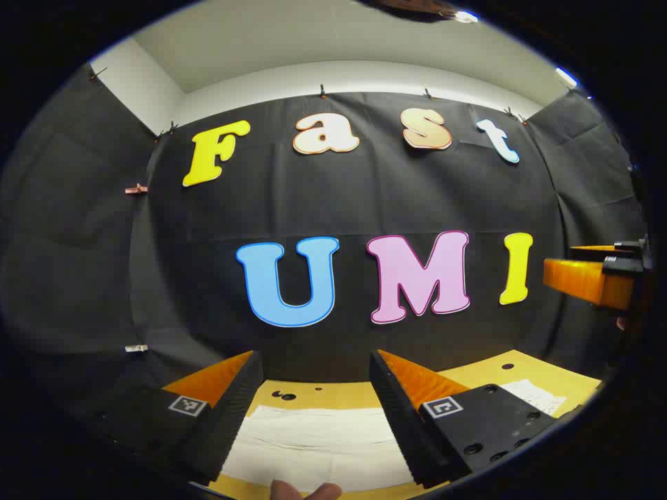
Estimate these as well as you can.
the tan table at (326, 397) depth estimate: 25.0 inches.
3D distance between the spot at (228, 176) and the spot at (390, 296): 27.0 inches.
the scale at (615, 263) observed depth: Scale not visible.
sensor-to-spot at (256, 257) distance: 24.9 inches.
